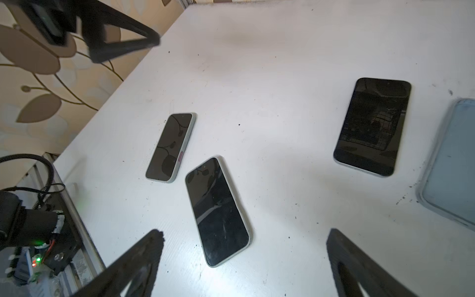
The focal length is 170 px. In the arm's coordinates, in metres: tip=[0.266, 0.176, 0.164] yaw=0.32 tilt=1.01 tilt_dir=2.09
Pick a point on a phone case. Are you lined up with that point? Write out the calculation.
Phone case: pixel (218, 157)
Going straight down, the gripper lands at: (276, 242)
Error right in the image ≈ -0.094 m
Error up in the image ≈ 0.132 m
Image right, in the arm's axes = (cos(yaw), sin(yaw)) = (cos(0.32), sin(0.32)) = (0.949, 0.315)
Image up, in the arm's axes = (-sin(yaw), cos(yaw)) = (-0.315, 0.949)
Move = error right × image right + error up × image up = -0.094 × (0.949, 0.315) + 0.132 × (-0.315, 0.949) = (-0.131, 0.096) m
Goal = tip + move = (0.266, 0.176) + (-0.131, 0.096) = (0.135, 0.272) m
Length of the move = √((-0.131)² + 0.096²) = 0.162 m
Lined up (within 0.02 m)? 0.162 ≥ 0.02, so no
